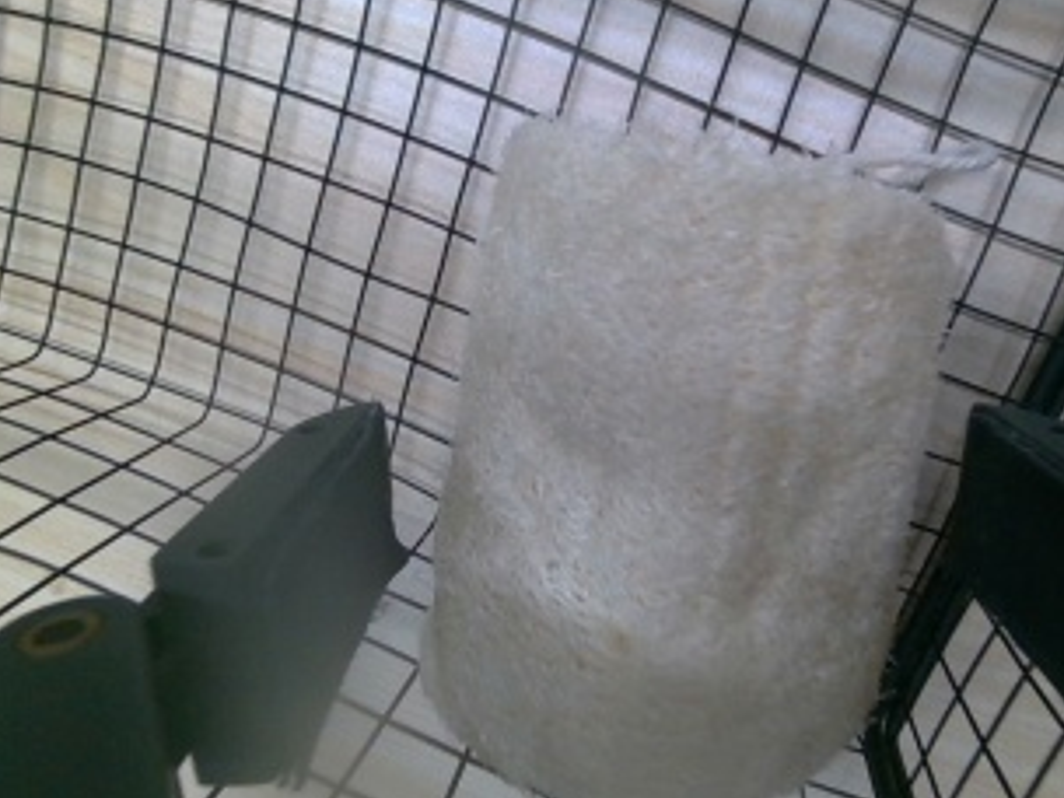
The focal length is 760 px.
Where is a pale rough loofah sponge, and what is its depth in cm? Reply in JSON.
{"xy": [687, 488], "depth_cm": 8.2}
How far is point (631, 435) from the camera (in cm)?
8.3
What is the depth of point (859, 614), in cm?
9.1
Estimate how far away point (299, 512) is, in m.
0.073
